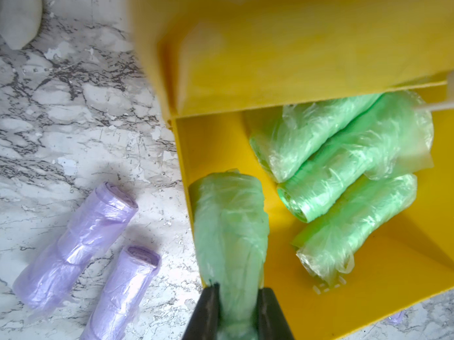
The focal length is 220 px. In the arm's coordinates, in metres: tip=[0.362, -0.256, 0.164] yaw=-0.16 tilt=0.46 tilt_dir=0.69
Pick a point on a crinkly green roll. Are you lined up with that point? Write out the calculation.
Crinkly green roll: at (290, 130)
Going straight down, the gripper lands at: (190, 203)
Gap right in the image: about 0.046 m
Gap up in the image: about 0.068 m
Image right, in the arm's axes = (cos(yaw), sin(yaw)) = (cos(-0.16), sin(-0.16)) = (0.987, -0.159)
Image up, in the arm's axes = (-sin(yaw), cos(yaw)) = (0.159, 0.987)
Move = gap right * image right + gap up * image up = 0.046 * (0.987, -0.159) + 0.068 * (0.159, 0.987) = (0.056, 0.060) m
New position = tip + move = (0.362, -0.256) + (0.056, 0.060) = (0.418, -0.196) m
Distance to move = sqrt(0.056^2 + 0.060^2) = 0.082 m
Lined up (within 0.02 m)? 0.082 >= 0.02, so no
